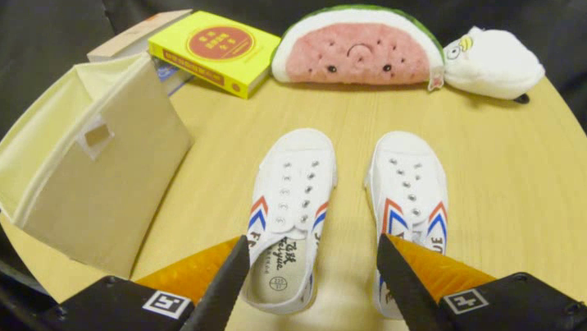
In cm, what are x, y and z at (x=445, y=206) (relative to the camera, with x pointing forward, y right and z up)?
(21.2, 13.7, -4.9)

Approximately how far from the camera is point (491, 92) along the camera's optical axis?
32.2 centimetres

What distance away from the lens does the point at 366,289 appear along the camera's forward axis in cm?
21.2

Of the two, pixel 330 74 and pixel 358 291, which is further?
pixel 330 74

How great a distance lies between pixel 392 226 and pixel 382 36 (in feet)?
1.036

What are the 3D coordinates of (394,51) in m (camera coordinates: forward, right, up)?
(0.349, 0.155, 0.197)

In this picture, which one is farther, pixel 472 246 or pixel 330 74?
pixel 330 74

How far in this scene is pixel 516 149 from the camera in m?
0.273

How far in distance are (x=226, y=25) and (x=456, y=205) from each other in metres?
0.573

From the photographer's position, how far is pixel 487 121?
321 millimetres

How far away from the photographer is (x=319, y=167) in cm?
26.4

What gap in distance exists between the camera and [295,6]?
583 millimetres

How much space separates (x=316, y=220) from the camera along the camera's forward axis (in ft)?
0.738

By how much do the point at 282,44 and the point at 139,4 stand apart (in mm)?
739

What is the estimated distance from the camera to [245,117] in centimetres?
41.0

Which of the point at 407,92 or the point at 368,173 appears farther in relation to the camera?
the point at 407,92

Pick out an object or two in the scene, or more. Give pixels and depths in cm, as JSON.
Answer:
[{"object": "light wooden table", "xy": [525, 184], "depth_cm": 23.3}, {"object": "watermelon-slice plush", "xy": [356, 48], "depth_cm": 35.5}, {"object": "storage box", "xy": [106, 176], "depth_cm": 20.9}, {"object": "yellow book", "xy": [214, 52], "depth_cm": 43.8}, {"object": "white plush toy", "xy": [493, 62], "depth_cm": 28.8}]

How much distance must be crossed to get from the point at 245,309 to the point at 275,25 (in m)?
0.742
